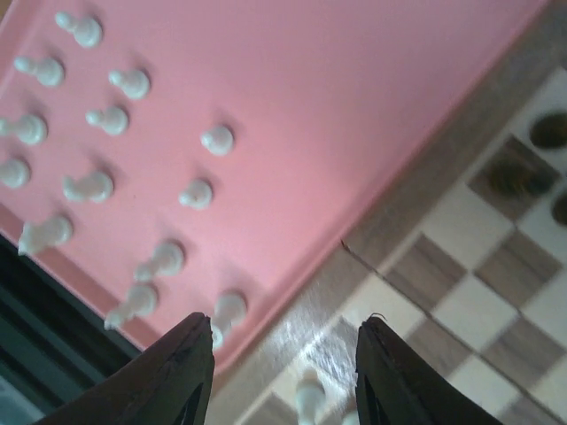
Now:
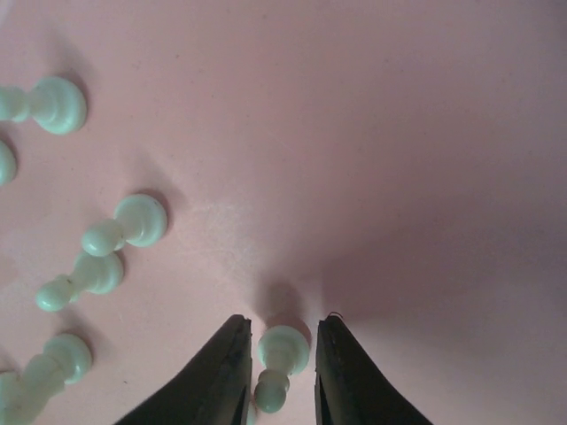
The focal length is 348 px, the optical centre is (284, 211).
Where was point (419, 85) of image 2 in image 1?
out of view
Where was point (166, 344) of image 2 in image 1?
[156, 161]
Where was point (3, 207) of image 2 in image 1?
[56, 101]
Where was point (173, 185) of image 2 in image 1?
[150, 64]
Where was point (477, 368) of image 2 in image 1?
[316, 123]
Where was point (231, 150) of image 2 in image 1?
[177, 38]
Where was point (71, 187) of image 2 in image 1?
[95, 79]
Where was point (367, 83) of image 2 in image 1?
out of view
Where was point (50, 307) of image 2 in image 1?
[93, 121]
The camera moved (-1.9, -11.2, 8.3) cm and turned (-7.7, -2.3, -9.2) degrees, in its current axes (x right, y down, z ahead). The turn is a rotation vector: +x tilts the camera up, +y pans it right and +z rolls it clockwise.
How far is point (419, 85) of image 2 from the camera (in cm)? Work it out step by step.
Same point in image 1: out of view, so can't triangulate
Estimated depth ≈ 8.1 cm
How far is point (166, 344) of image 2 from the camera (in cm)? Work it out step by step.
Same point in image 1: (156, 161)
Lens distortion: small
Corrected for the turn = (156, 161) rotated by (7.7, 2.3, 9.2) degrees = (181, 94)
Parallax in y = 94 - 344 = -250 px
Pixels from centre = 94 - 211 = -117 px
Depth = (focal length * move down - pixels from centre * move ahead) / parallax = (348 * (-11.2) - (-117) * 8.3) / (-250) = (-3897.6 - (-971.1)) / (-250) = -2926.5 / (-250) = 11.7 cm
